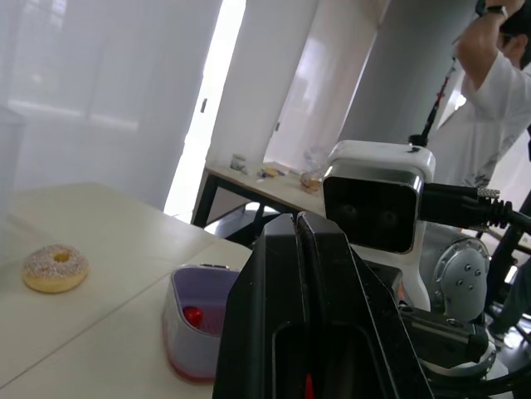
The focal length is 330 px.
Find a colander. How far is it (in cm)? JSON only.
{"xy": [177, 312], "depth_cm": 36.1}
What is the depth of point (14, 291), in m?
0.405
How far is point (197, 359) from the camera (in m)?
0.351
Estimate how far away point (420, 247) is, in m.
0.160
